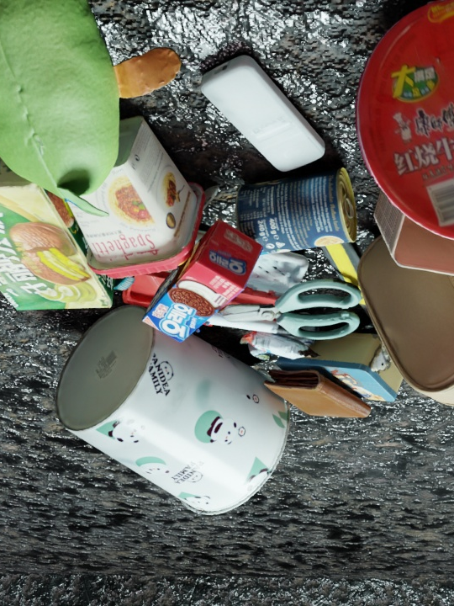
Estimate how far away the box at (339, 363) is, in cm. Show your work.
Edge pixels: (278, 359), (394, 401)
Actual size across the view ≈ 16.7 cm
Size in the image = √((394 − 278)² + (401 − 359)²) = 123 px
Focal length ≈ 770 px
Distance = focal length × actual size / size in the image = 770 × 16.7 / 123 = 104.5 cm
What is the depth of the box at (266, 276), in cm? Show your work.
Edge pixels: (121, 301), (308, 270)
Actual size across the view ≈ 22.9 cm
Size in the image = √((308 − 121)² + (301 − 270)²) = 190 px
Distance = focal length × actual size / size in the image = 770 × 22.9 / 190 = 92.8 cm
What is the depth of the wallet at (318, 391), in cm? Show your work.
Edge pixels: (265, 382), (370, 413)
Actual size across the view ≈ 15.0 cm
Size in the image = √((370 − 265)² + (413 − 382)²) = 109 px
Distance = focal length × actual size / size in the image = 770 × 15.0 / 109 = 106.0 cm
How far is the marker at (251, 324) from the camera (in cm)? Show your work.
Edge pixels: (206, 321), (288, 332)
Actual size across the view ≈ 10.4 cm
Size in the image = √((288 − 206)² + (332 − 321)²) = 83 px
Distance = focal length × actual size / size in the image = 770 × 10.4 / 83 = 96.5 cm
